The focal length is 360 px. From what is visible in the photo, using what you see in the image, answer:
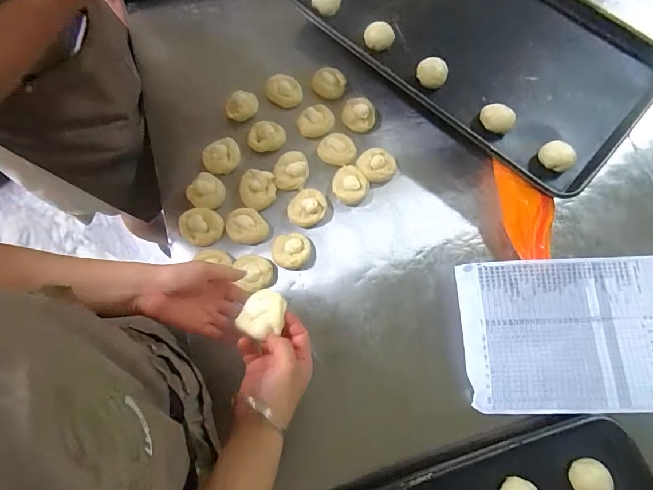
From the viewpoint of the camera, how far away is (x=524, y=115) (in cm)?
60.0

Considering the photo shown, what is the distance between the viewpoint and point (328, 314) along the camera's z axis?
548 millimetres

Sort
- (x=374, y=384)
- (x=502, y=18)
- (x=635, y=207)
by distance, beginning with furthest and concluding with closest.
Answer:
(x=502, y=18) → (x=635, y=207) → (x=374, y=384)

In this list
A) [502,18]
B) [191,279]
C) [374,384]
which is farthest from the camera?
[502,18]

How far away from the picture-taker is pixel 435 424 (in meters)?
0.52

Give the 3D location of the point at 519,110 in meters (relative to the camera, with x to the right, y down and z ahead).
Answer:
(0.320, -0.223, 0.600)

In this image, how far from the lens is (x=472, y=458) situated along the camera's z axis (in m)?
0.47

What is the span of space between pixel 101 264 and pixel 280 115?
0.39 meters

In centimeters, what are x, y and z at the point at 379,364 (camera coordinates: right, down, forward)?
(7.9, 17.9, 54.1)

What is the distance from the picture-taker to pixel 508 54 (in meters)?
0.64

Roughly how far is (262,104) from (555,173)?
0.50 m

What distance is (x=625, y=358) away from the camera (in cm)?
49.6

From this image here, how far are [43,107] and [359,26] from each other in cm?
52.1

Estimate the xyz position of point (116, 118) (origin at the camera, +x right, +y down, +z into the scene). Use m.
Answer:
(-0.337, -0.202, 0.579)

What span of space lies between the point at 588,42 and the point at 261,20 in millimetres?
605

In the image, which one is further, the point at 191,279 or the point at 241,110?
the point at 241,110

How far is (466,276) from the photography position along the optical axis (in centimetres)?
53.5

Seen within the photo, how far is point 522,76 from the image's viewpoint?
2.052ft

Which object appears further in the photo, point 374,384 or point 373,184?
point 373,184

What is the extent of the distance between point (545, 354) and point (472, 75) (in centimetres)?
45.8

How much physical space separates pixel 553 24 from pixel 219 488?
0.89m

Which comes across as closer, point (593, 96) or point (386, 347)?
point (386, 347)

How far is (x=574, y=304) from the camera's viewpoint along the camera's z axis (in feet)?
1.68
